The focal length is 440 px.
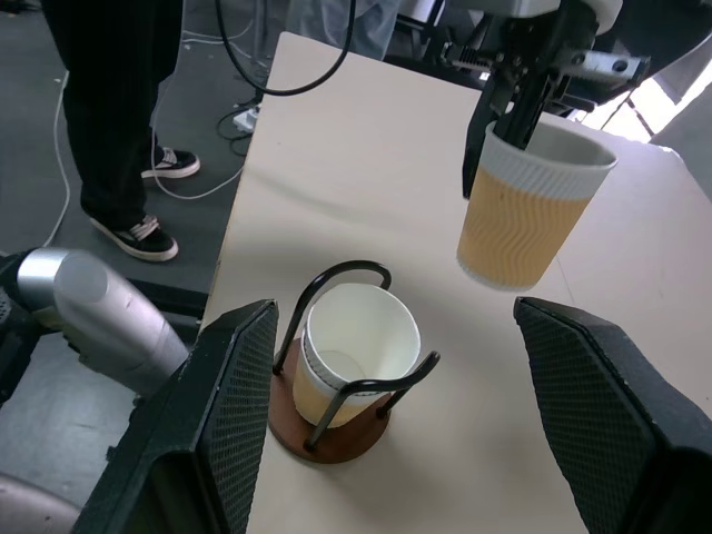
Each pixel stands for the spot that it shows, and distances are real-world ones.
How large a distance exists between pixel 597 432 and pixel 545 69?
208 mm

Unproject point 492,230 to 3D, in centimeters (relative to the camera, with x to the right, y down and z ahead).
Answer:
(8.3, -2.1, 25.8)

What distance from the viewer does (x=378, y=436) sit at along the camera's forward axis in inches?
13.39

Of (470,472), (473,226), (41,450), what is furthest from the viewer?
(41,450)

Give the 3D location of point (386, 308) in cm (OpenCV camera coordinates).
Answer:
(2.4, 2.8, 29.0)

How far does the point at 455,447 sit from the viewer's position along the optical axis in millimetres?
354

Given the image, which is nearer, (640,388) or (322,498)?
(640,388)

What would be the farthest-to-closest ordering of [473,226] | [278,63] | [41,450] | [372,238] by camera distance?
[41,450] → [278,63] → [372,238] → [473,226]

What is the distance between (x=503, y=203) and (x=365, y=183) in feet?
0.970

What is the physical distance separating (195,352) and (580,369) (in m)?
0.067

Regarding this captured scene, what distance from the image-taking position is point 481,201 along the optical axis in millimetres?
258

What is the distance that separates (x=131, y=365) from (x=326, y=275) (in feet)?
1.231

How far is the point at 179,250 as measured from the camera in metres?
1.236

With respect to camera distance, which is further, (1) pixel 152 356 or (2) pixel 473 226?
(1) pixel 152 356

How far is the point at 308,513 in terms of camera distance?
29.9cm

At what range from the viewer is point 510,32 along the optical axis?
22.3cm

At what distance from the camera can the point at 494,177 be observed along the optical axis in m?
0.241

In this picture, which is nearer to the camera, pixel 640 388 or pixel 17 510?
pixel 640 388

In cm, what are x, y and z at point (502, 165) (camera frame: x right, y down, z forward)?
(8.1, -5.4, 23.3)

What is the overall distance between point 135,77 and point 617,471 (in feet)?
3.390

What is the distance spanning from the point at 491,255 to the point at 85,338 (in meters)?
0.447

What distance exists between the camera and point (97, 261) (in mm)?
474

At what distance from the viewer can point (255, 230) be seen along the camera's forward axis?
43.7 centimetres
